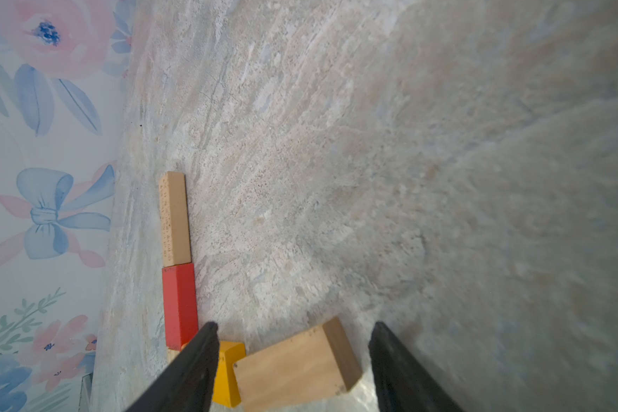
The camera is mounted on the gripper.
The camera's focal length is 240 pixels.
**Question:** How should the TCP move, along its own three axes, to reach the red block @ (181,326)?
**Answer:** left: 9 centimetres / down: 7 centimetres / forward: 6 centimetres

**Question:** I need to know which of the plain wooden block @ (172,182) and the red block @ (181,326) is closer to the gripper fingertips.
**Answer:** the red block

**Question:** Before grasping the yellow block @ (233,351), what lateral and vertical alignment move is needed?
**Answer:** left: 4 centimetres / down: 6 centimetres

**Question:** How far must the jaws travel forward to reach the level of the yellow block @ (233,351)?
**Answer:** roughly 3 centimetres

